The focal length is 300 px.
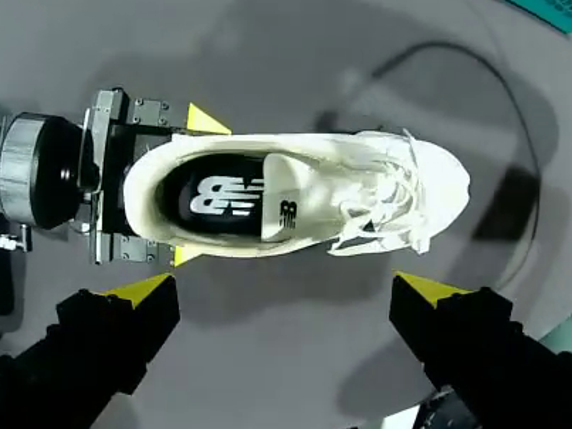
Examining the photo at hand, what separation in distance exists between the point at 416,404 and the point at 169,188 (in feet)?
1.47

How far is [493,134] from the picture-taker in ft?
0.99

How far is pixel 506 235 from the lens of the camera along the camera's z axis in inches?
13.15

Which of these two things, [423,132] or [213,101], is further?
[423,132]

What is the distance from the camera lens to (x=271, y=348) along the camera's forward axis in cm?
29.7

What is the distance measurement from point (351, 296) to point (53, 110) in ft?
1.17

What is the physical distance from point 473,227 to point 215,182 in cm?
30.3

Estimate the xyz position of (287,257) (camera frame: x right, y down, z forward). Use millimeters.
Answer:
(1, 41, 282)

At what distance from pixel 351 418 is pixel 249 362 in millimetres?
184

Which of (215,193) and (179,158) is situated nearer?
(179,158)

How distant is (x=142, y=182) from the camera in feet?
0.46

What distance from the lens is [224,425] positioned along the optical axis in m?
0.31

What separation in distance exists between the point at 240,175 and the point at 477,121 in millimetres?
285

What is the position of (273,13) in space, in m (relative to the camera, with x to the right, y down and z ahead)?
(-0.012, -0.188, 0.238)

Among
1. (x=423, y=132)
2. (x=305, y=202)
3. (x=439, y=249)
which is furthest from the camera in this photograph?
(x=439, y=249)

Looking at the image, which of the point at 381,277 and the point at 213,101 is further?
the point at 381,277

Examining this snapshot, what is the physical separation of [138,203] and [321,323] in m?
0.23

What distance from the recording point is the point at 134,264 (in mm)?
258

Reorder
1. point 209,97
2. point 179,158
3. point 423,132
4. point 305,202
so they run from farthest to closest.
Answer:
point 423,132 > point 209,97 > point 305,202 > point 179,158

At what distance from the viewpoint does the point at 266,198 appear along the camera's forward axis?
0.584 ft

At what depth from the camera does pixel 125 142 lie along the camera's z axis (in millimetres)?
220

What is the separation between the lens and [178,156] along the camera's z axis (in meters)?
0.16

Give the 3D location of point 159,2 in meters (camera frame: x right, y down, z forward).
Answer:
(-0.124, -0.199, 0.217)
